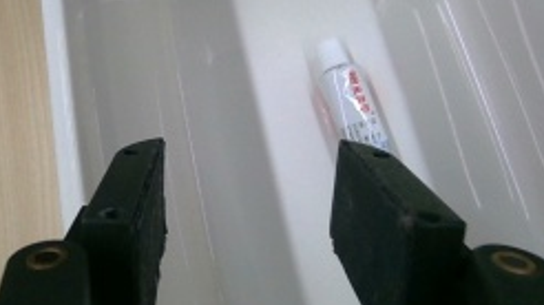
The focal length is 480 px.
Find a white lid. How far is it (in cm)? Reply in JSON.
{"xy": [332, 56], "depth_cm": 25.6}
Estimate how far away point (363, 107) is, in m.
0.240
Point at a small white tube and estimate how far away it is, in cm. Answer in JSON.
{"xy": [346, 89], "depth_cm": 24.4}
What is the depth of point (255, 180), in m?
0.249
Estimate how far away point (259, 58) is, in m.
0.265
